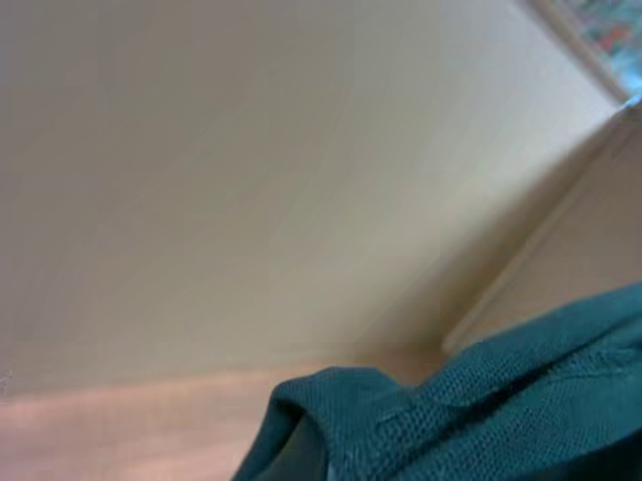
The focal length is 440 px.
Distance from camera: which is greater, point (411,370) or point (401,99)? Point (411,370).
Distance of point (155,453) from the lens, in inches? 24 in.
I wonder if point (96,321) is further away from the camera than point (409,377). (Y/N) N.
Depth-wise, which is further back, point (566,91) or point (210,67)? Point (566,91).
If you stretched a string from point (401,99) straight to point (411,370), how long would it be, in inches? 26 in.
